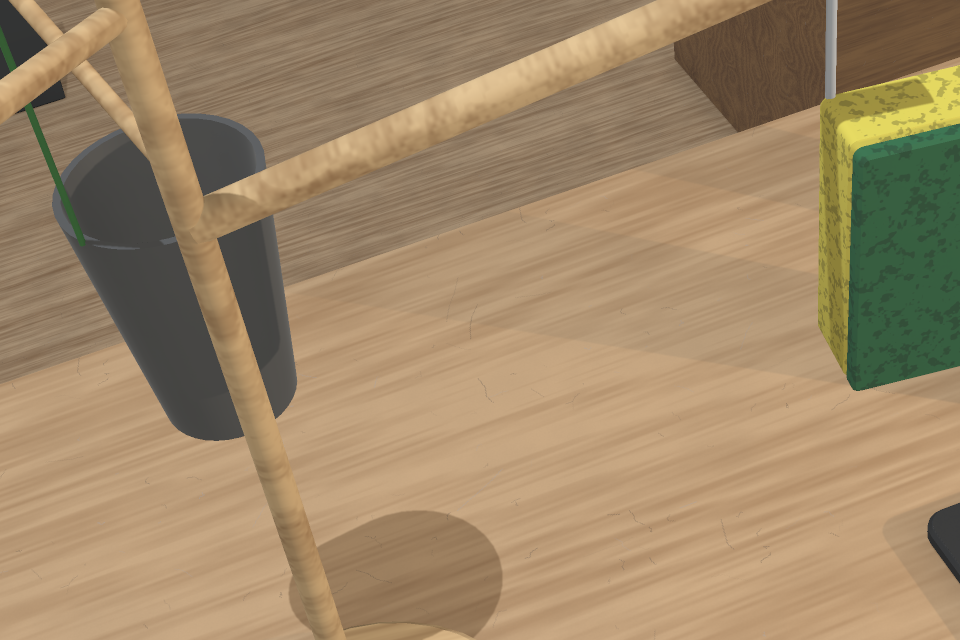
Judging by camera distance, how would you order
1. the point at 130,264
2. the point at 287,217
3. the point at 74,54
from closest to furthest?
the point at 74,54 → the point at 130,264 → the point at 287,217

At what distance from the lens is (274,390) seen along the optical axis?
612 mm

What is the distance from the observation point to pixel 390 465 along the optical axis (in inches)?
29.99

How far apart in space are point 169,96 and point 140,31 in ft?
0.072

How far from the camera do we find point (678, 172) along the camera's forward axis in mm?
891

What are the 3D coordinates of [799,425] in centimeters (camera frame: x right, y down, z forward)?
(14.7, 4.8, 74.5)

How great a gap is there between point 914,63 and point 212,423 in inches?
53.46

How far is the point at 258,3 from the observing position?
2.489 meters

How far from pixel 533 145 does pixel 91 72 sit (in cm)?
171.2

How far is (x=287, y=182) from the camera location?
1.423 ft

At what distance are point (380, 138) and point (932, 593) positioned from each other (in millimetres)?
358

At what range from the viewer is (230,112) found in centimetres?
228.6

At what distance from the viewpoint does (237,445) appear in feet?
2.574

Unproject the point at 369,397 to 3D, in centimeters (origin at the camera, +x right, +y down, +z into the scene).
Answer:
(-5.4, 3.8, 79.6)

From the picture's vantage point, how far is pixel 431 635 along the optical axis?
671 mm

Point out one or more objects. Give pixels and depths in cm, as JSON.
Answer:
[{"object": "cup", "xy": [161, 279], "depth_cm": 54.8}]

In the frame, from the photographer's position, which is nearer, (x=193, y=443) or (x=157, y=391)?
(x=157, y=391)
